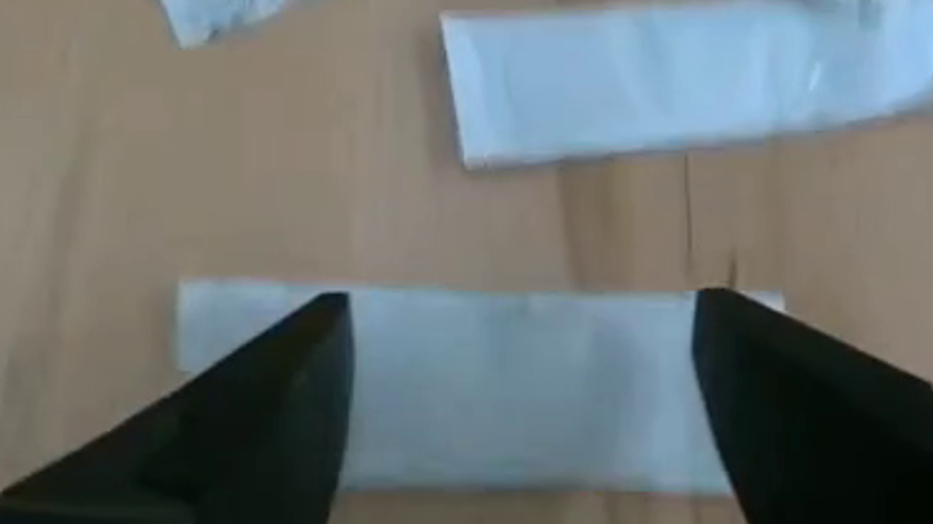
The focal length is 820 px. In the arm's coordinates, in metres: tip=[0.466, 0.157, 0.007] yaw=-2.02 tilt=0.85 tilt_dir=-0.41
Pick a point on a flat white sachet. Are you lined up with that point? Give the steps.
Flat white sachet: at (482, 387)
Spot straight below the gripper: (532, 343)
Gap right in the picture ≈ -0.007 m
Gap up in the picture ≈ -0.007 m
Picture right, in the arm's axes = (cos(yaw), sin(yaw)) = (cos(-2.02), sin(-2.02)) = (-0.434, -0.901)
Picture up, in the arm's axes = (-sin(yaw), cos(yaw)) = (0.901, -0.434)
Move = gap right * picture right + gap up * picture up = -0.007 * (-0.434, -0.901) + (-0.007) * (0.901, -0.434) = (-0.003, 0.009) m
Target = tip + move = (0.466, 0.157) + (-0.003, 0.009) = (0.463, 0.166) m
Length of the move = sqrt((-0.003)^2 + 0.009^2) = 0.009 m
Lined up (within 0.02 m)? 0.009 < 0.02, so yes
